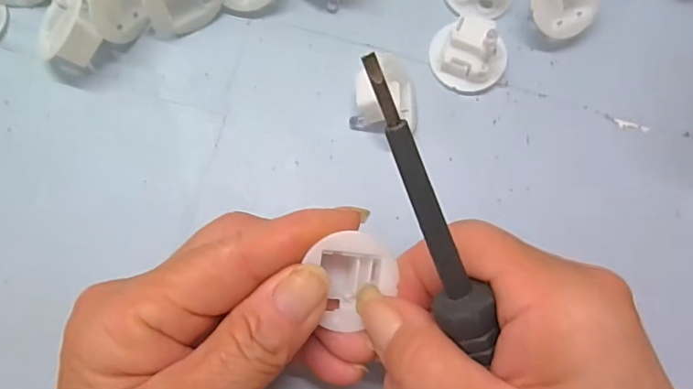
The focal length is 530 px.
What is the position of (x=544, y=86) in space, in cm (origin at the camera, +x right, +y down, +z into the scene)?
(8.6, -4.7, 23.6)

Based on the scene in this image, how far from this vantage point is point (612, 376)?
0.400 ft

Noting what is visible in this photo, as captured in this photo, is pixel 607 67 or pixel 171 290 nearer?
pixel 171 290

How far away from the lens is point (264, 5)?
23.3 cm

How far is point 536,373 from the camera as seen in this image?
0.131 meters

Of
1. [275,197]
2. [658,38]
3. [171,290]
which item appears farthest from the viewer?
[658,38]

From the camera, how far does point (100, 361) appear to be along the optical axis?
0.139 metres

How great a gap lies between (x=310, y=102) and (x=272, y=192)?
42mm

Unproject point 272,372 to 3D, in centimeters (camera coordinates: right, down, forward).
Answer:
(-2.2, 5.2, 15.3)

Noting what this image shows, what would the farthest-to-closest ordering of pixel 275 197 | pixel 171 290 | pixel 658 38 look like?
1. pixel 658 38
2. pixel 275 197
3. pixel 171 290

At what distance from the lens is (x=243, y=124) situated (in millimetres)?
225

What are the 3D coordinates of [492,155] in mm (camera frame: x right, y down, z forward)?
(62, -17, 229)

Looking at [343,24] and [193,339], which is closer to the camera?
[193,339]

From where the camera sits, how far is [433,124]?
23.0 cm

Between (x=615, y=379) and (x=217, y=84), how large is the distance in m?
0.183

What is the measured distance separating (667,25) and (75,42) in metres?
0.255

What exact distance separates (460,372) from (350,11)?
0.166m

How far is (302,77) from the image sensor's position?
0.229 metres

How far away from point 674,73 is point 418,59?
114mm

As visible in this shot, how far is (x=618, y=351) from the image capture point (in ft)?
0.405

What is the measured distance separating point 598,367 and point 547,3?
16.2cm

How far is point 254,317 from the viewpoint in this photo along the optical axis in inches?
6.08
